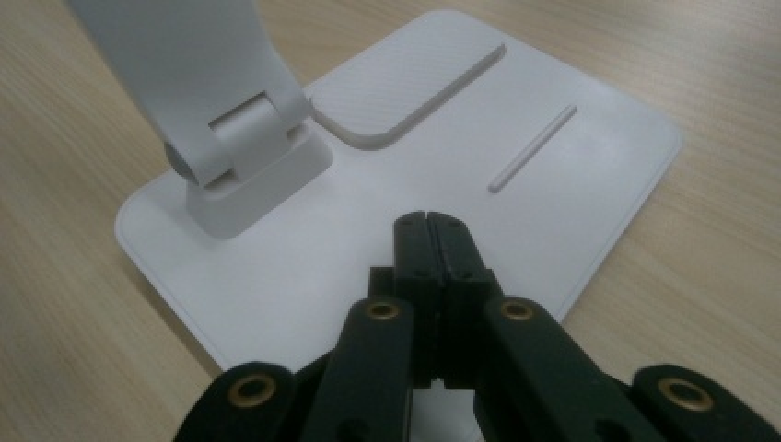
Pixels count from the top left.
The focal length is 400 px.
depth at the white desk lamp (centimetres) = 13
